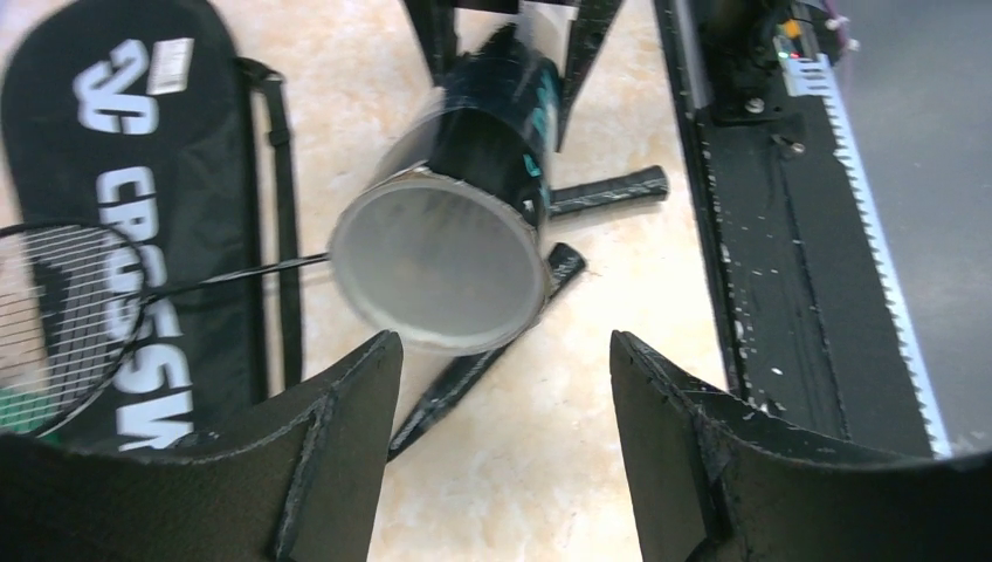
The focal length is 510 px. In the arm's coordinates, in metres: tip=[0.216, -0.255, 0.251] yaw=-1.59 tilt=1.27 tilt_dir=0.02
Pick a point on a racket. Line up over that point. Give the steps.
Racket: at (77, 292)
Going straight down, the gripper lands at: (539, 435)
Gap right in the picture ≈ -0.367 m
Gap up in the picture ≈ 0.107 m
Picture right, in the arm's axes = (cos(yaw), sin(yaw)) = (cos(-1.59), sin(-1.59)) = (-0.019, -1.000)
Picture up, in the arm's axes = (-sin(yaw), cos(yaw)) = (1.000, -0.019)
Move = gap right * picture right + gap up * picture up = -0.367 * (-0.019, -1.000) + 0.107 * (1.000, -0.019) = (0.114, 0.365) m
Goal = tip + move = (0.216, -0.255) + (0.114, 0.365) = (0.330, 0.110) m
Length of the move = sqrt(0.114^2 + 0.365^2) = 0.382 m
Lined up already (within 0.02 m)? 0.382 >= 0.02, so no
